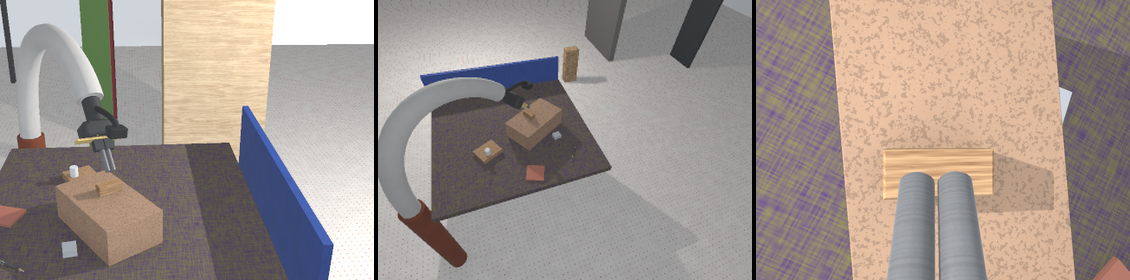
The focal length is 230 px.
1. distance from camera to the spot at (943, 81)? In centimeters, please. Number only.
14.8
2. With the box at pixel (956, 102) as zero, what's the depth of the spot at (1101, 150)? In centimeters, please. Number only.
11.5
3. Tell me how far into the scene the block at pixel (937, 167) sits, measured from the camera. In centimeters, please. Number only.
12.0
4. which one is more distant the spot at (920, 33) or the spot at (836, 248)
spot at (836, 248)
